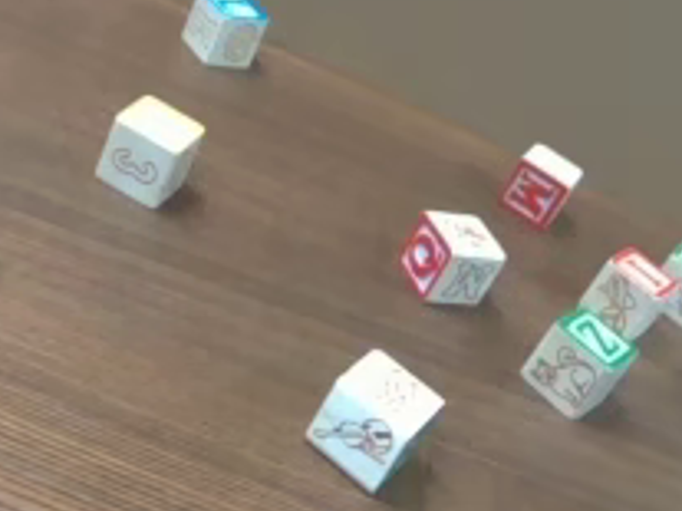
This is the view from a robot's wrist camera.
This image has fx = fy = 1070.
- From the camera, how far is the point at 261,100? [cm]
- Depth: 55.2 cm.
- Would you say the point at 271,403 sits under 50 cm away from the camera?
- Yes
- Depth comparison between the point at 597,4 and the point at 179,239: which is farther?
- I'd go with the point at 597,4.
- How far away does the point at 479,173 sit from the point where this was shot? [cm]
- The depth is 59.7 cm.
- Compute the norm of the vector from the point at 179,239 to the point at 261,100. [cm]
- roughly 14.9 cm
- In three-dimensional space, how far apart are the point at 294,163 and the point at 479,173? [cm]
- 12.9 cm or so.
